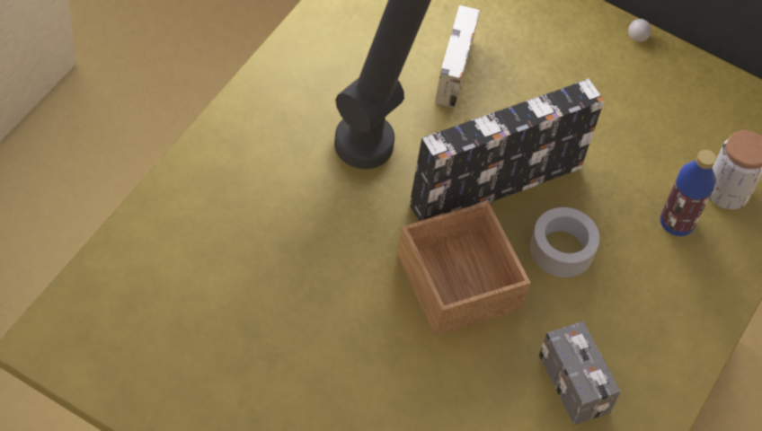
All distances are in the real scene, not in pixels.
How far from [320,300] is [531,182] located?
1.452 ft

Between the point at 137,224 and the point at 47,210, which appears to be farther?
the point at 47,210

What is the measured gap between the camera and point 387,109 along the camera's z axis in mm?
2563

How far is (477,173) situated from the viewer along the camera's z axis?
2.54 meters

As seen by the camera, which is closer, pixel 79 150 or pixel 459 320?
pixel 459 320

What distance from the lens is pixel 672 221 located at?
8.596 ft

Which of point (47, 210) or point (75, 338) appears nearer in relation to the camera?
point (75, 338)

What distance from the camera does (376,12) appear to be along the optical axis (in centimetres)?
287.1

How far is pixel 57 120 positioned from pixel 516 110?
160.7cm

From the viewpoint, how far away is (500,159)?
8.330 feet

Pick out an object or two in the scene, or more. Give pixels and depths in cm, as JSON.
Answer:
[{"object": "box", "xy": [456, 57], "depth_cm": 271.3}, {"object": "jar", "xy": [738, 170], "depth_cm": 259.0}]

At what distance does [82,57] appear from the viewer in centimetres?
386.5

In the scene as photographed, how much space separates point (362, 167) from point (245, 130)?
221 millimetres

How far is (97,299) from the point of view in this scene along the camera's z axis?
247.6 cm

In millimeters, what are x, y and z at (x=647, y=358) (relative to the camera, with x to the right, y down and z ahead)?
(441, 237, 2505)

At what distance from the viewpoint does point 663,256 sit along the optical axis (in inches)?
103.18

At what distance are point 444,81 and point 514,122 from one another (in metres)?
0.25

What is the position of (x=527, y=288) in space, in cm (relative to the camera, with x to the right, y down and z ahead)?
(24.1, 12.0, 247.9)
